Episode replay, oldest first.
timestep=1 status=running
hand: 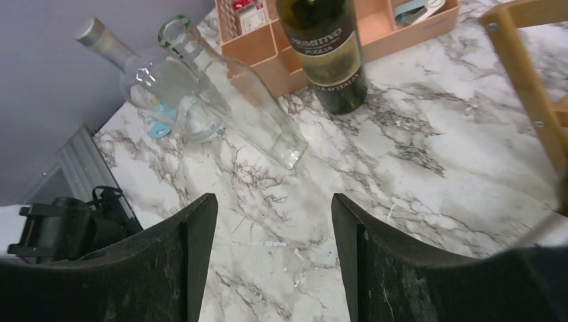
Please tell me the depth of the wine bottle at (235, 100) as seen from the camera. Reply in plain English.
Roughly 27.6 centimetres from the viewpoint.
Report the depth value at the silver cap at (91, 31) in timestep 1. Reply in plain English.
The depth is 30.5 centimetres.
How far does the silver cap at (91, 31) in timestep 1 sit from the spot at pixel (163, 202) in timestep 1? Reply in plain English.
I'd say 28.0 centimetres.
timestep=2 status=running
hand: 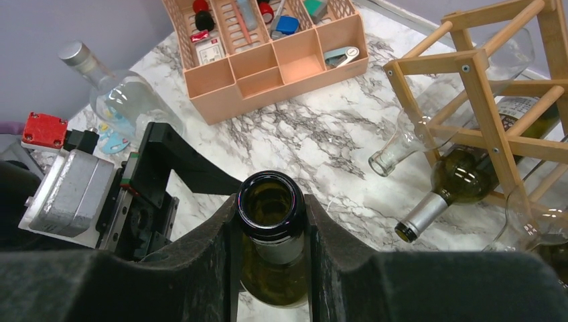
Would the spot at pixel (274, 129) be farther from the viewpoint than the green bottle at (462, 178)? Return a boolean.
true
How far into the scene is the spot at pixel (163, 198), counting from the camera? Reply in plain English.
I'd estimate 27.6 centimetres.
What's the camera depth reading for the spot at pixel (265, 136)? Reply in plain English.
It's about 53.6 centimetres away.
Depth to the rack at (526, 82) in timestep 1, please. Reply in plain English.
24.8 centimetres or so.
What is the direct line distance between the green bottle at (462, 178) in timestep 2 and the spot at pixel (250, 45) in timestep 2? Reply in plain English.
The distance is about 48.1 centimetres.
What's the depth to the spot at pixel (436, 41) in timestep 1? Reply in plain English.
I'd say 41.5 centimetres.
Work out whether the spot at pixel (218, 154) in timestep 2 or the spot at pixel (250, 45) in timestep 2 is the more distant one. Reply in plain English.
It's the spot at pixel (250, 45) in timestep 2.
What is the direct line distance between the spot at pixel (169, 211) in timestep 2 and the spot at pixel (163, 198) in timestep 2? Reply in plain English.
About 1.5 centimetres, straight-line.
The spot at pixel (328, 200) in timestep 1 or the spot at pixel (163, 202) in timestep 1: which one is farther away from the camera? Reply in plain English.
The spot at pixel (163, 202) in timestep 1 is farther.
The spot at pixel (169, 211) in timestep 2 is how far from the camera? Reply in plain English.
The depth is 28.0 centimetres.
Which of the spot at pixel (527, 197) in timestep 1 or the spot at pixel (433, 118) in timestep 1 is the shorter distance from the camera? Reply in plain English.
The spot at pixel (527, 197) in timestep 1, by the look of it.
